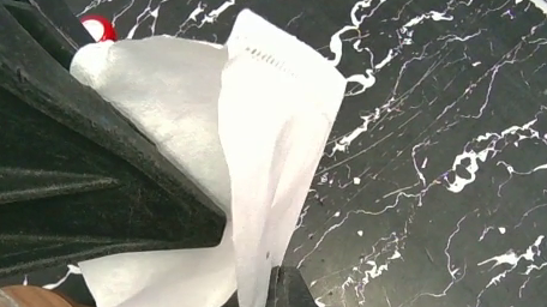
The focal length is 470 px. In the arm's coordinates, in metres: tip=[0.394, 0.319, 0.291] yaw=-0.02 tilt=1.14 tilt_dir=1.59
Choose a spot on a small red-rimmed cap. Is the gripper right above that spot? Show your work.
Small red-rimmed cap: pixel (101, 28)
Spot straight below the gripper: (270, 274)
Error right in the picture ≈ -0.165 m
Error up in the picture ≈ 0.235 m
Picture right, in the arm's axes = (cos(yaw), sin(yaw)) = (cos(-0.02), sin(-0.02)) = (1.000, -0.020)
Picture up, in the arm's axes = (-sin(yaw), cos(yaw)) = (0.020, 1.000)
Move = error right * picture right + error up * picture up = -0.165 * (1.000, -0.020) + 0.235 * (0.020, 1.000) = (-0.160, 0.238) m
Target = tip + move = (0.394, 0.319) + (-0.160, 0.238) = (0.234, 0.557) m
Length of the move = sqrt((-0.160)^2 + 0.238^2) = 0.287 m
Lined up (within 0.02 m)? 0.287 >= 0.02, so no
